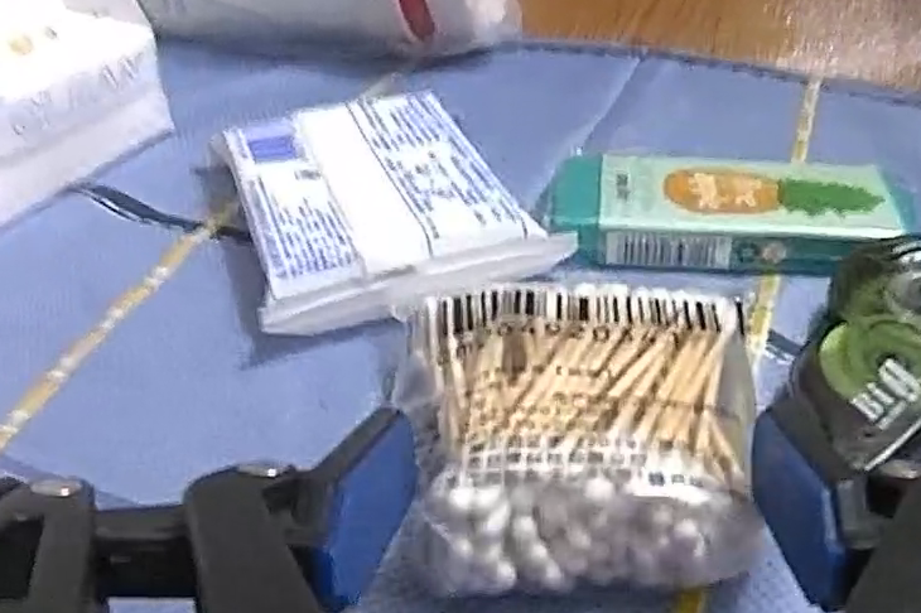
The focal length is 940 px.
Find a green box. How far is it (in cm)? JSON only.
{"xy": [627, 206], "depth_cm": 24.4}
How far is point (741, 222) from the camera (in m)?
0.239
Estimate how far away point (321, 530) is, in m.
0.090
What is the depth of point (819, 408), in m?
0.180
